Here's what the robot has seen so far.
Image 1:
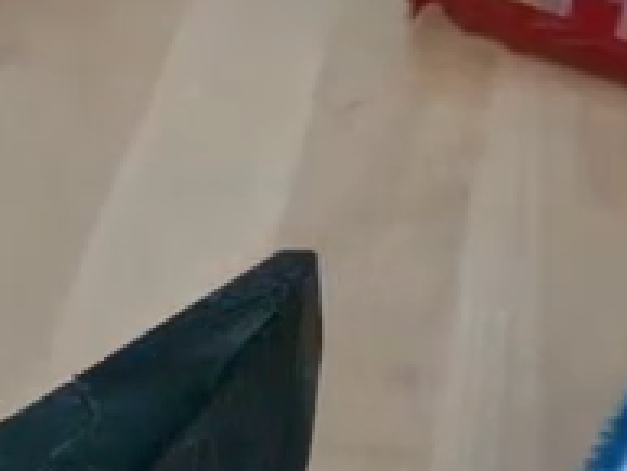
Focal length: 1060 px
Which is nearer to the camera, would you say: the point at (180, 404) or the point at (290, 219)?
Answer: The point at (180, 404).
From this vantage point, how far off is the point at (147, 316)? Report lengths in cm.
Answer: 26.6 centimetres.
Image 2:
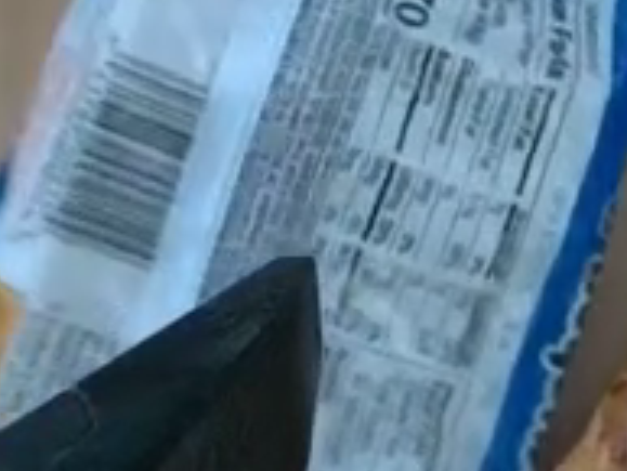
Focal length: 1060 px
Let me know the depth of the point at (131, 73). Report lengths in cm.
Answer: 16.6 centimetres.
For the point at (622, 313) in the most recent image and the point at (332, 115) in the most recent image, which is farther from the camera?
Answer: The point at (622, 313) in the most recent image.
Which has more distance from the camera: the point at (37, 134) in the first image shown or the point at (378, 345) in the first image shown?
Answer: The point at (37, 134) in the first image shown.
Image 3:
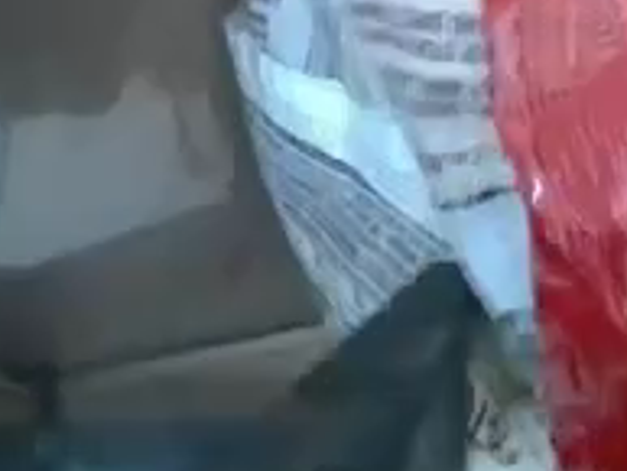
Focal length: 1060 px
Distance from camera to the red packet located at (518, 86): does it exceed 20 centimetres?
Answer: No.
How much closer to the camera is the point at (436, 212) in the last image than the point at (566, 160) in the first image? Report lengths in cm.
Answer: 18.0 centimetres.
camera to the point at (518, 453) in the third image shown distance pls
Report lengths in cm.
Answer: 9.6 centimetres.
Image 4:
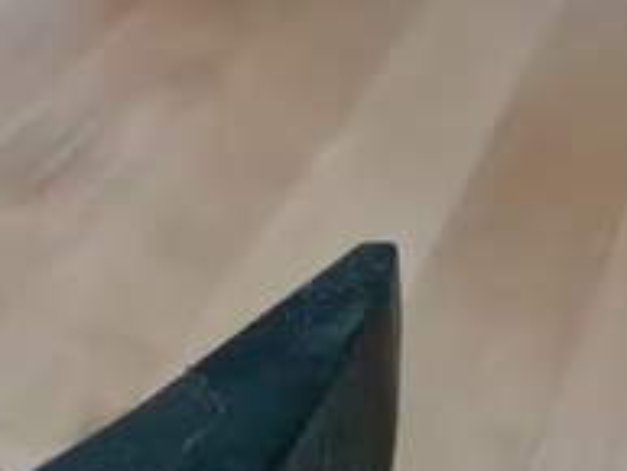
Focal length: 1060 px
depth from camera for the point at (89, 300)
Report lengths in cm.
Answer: 28.8 centimetres.
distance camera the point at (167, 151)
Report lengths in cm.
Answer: 32.9 centimetres.
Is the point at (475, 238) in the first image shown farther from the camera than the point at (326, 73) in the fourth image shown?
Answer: No.
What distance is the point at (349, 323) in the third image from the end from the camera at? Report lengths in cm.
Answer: 17.4 centimetres.
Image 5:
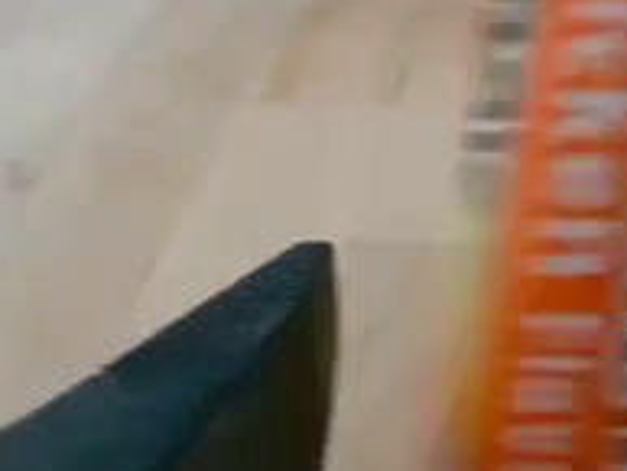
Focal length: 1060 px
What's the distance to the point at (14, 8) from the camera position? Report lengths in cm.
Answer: 36.6 centimetres.
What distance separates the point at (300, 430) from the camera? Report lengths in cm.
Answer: 9.5 centimetres.
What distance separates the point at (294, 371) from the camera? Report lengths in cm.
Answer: 9.1 centimetres.
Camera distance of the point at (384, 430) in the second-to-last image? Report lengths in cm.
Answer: 9.8 centimetres.
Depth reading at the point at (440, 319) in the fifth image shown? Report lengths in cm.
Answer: 22.9 centimetres.
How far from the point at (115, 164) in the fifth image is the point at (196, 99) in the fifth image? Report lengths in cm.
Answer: 3.0 centimetres.
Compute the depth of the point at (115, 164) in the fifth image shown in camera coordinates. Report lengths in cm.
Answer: 29.4 centimetres.
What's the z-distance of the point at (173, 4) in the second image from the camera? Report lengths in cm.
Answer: 16.5 centimetres.
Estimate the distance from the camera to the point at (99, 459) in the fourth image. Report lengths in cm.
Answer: 6.9 centimetres.
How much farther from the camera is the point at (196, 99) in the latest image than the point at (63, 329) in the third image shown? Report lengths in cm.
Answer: 8.8 centimetres.
